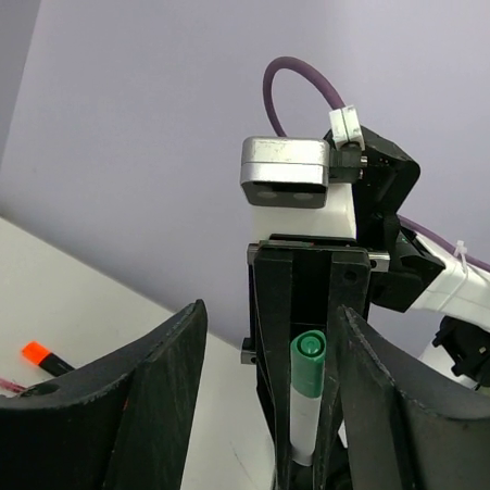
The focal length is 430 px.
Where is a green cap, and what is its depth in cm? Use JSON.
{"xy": [309, 344], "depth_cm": 14.4}
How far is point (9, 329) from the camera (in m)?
0.631
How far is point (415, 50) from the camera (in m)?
0.652
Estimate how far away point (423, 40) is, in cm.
64.6
